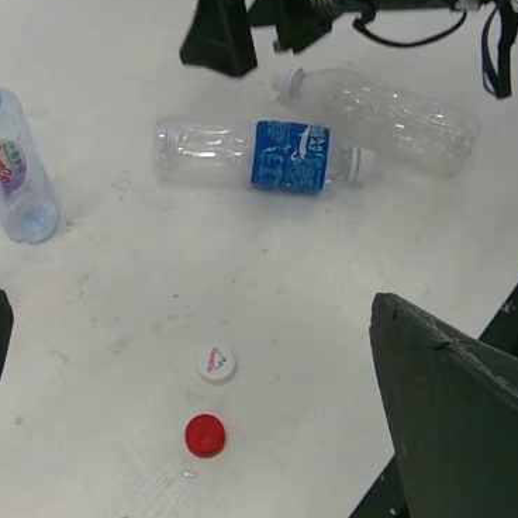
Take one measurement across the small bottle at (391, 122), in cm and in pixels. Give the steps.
Physical size ≈ 21.6 cm
Edges: (273, 82), (471, 150)
Size in the image = √((471 − 273)² + (150 − 82)²) = 209 px
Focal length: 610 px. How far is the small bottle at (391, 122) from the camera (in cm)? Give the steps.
Depth = focal length × physical size / size in the image = 610 × 21.6 / 209 = 63.0 cm
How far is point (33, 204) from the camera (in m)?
0.54
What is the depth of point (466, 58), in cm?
71.0
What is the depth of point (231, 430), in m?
0.48
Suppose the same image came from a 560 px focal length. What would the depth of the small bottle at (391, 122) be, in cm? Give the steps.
Depth = focal length × physical size / size in the image = 560 × 21.6 / 209 = 57.9 cm
